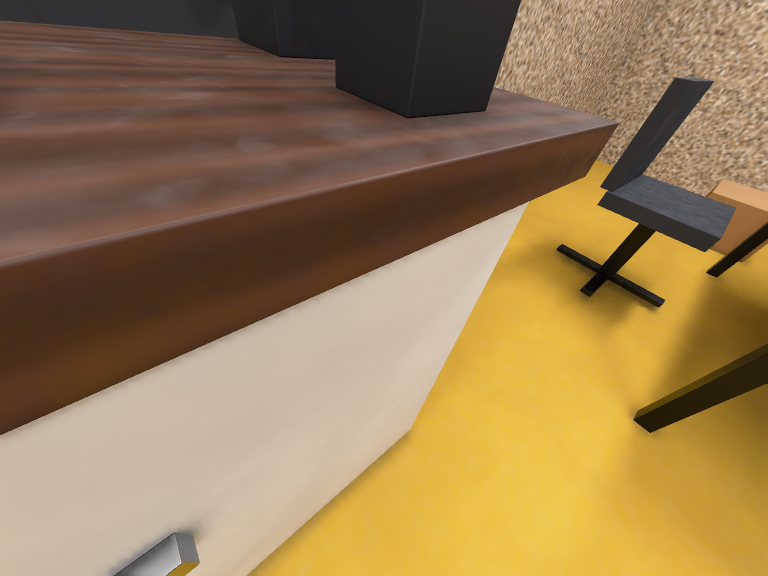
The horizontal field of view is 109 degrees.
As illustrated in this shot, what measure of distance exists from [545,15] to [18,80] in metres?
2.742

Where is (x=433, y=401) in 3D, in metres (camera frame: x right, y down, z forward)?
(0.184, 0.422, 1.022)

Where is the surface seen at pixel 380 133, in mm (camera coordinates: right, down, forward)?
(-2, -97, 172)

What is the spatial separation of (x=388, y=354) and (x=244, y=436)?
0.180 metres

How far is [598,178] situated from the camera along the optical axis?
2.990 meters

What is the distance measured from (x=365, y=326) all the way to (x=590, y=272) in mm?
1961

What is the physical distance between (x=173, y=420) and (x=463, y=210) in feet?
0.792

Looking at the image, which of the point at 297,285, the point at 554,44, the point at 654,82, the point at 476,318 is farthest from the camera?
the point at 654,82

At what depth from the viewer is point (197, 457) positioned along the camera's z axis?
22.5 centimetres

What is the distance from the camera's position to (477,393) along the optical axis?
106.5 cm

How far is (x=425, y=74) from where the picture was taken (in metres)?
0.190

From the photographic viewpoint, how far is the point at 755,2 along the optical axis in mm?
2292

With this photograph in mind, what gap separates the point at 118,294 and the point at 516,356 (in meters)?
1.338

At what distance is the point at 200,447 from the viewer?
0.219 metres

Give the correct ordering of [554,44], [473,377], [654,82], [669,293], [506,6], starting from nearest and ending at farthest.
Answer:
1. [506,6]
2. [473,377]
3. [669,293]
4. [554,44]
5. [654,82]

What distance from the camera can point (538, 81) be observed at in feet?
7.392

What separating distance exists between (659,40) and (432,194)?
4.466 m

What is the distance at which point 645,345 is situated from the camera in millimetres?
1341

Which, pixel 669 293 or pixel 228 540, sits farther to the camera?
pixel 669 293

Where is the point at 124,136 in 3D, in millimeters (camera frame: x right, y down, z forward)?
(-119, -69, 126)

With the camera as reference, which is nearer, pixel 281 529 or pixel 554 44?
pixel 281 529

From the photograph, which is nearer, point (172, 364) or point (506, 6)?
point (172, 364)

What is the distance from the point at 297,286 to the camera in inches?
5.34
